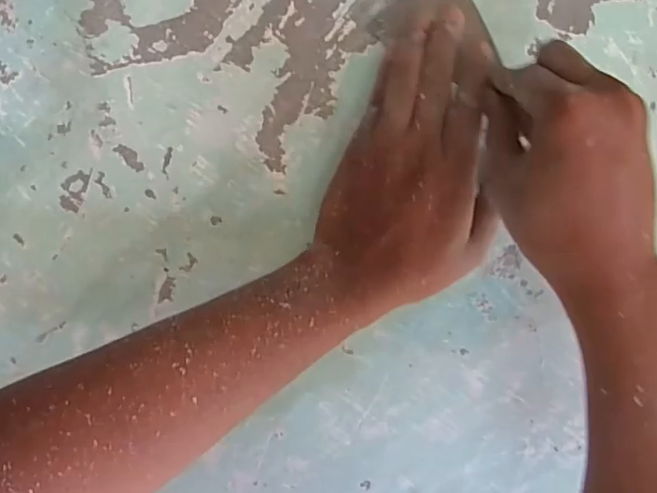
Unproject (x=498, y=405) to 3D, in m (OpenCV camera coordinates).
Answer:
(0.135, 0.120, 0.414)

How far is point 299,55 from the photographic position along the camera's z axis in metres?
0.356

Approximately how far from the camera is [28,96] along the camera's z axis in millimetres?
355

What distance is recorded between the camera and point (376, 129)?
0.337 m

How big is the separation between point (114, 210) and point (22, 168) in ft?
0.255

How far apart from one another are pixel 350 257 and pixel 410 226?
3.9 centimetres

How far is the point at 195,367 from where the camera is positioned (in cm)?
27.5

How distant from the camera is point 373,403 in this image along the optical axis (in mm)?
412

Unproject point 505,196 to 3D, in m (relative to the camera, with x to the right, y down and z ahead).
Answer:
(0.091, -0.022, 0.281)

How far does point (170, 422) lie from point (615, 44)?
14.54 inches

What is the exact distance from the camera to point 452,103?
12.61 inches

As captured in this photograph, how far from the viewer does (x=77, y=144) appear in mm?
365

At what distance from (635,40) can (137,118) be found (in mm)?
364

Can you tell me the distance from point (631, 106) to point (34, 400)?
11.97 inches

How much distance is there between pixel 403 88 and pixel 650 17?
0.697ft

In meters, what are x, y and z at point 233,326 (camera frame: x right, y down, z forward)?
(-0.048, 0.041, 0.295)

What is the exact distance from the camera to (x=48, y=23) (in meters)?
0.343

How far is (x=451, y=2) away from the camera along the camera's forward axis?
1.098 feet
